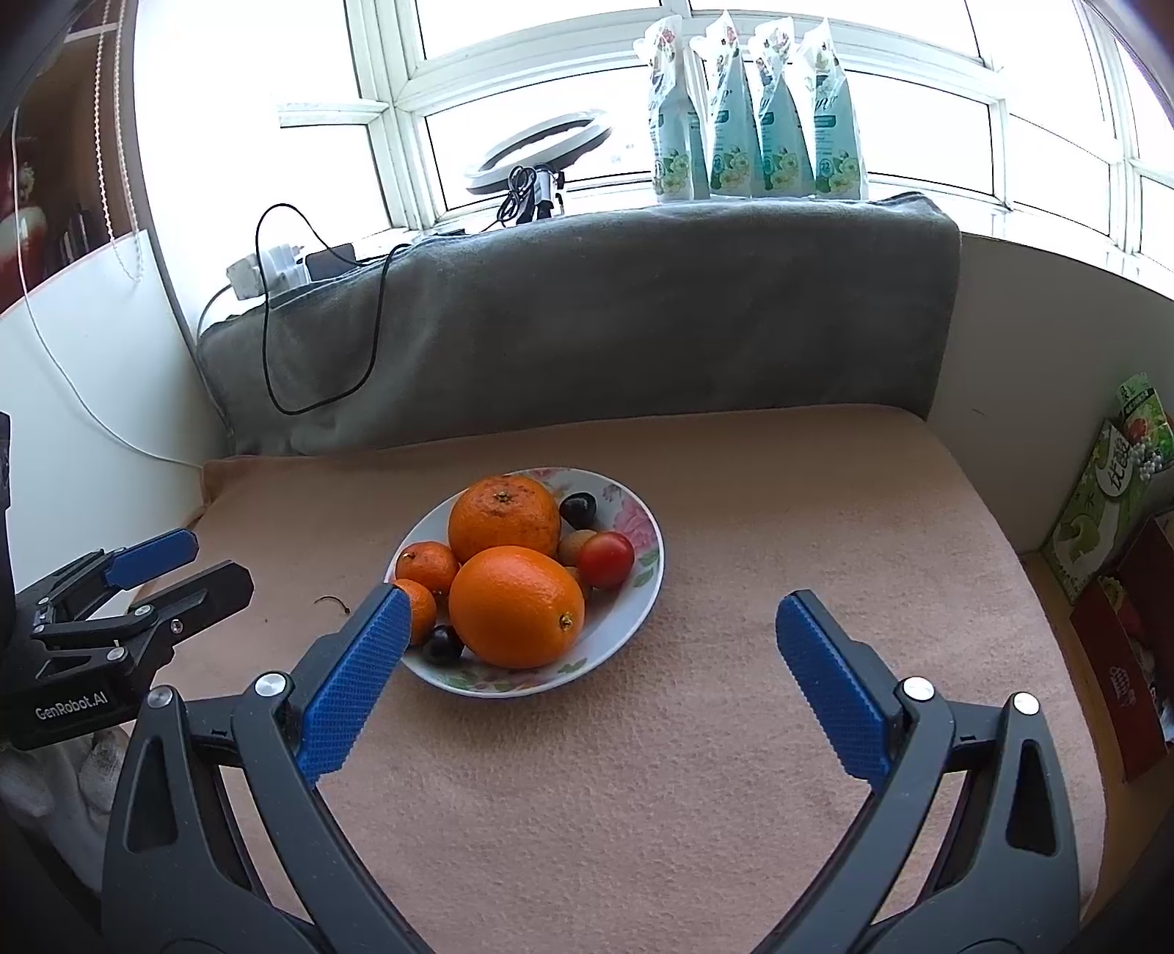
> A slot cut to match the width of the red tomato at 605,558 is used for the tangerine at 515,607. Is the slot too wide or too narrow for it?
Too narrow
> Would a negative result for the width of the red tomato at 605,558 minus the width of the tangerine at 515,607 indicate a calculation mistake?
No
